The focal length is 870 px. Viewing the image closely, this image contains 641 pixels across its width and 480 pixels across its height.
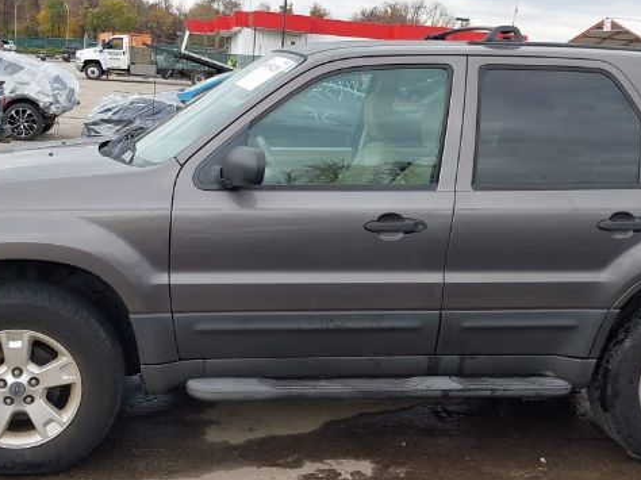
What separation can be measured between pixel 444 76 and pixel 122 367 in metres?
1.93

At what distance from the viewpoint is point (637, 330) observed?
13.0ft

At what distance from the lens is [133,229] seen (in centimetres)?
361

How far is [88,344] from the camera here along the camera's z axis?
3.62 metres

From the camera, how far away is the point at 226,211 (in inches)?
143

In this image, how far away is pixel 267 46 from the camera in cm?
5892

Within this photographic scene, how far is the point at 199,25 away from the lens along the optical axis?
77.0 meters

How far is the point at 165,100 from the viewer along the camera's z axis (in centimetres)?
1135

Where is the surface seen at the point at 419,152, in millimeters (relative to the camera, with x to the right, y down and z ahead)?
(448, -396, 3890)

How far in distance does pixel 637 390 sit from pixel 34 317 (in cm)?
271

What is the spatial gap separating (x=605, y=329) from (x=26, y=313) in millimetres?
2547

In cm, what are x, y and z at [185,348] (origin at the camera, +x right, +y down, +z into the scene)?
(-58, 46, 375)

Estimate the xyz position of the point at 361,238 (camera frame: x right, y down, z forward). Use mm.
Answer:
(177, -6, 3715)

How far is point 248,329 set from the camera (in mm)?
3732

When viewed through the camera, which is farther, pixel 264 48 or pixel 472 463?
pixel 264 48

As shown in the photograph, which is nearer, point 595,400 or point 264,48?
point 595,400

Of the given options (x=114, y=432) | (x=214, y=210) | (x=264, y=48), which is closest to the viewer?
(x=214, y=210)

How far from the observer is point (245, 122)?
12.4ft

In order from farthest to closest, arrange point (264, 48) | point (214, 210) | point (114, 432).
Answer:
point (264, 48)
point (114, 432)
point (214, 210)

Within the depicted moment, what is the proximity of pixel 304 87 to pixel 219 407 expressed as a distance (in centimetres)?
184

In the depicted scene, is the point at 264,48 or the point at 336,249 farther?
the point at 264,48

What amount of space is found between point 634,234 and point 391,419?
5.22 feet

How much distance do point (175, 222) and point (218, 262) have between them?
0.25 meters
